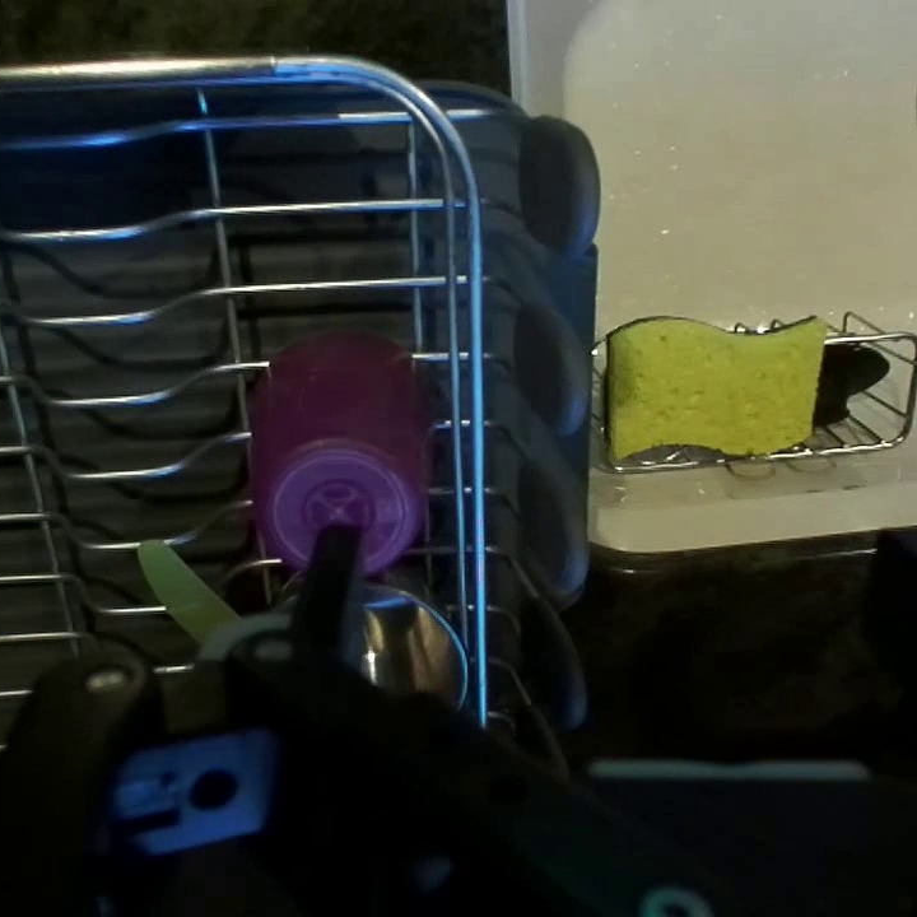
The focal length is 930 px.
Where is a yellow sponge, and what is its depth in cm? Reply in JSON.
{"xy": [710, 386], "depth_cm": 50.5}
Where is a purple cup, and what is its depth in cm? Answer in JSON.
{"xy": [341, 412], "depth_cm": 31.8}
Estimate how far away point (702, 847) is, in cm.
8.6
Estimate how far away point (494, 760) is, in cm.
8.9
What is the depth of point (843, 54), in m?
0.607
